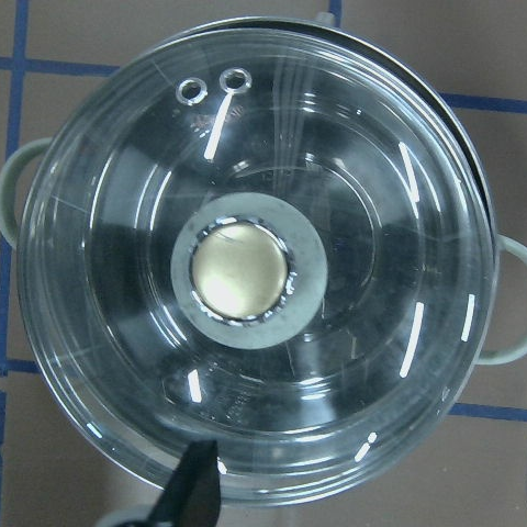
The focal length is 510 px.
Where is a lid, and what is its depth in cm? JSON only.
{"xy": [258, 255], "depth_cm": 20.3}
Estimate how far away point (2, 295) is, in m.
0.408
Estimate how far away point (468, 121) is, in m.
0.390
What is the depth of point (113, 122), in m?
0.268
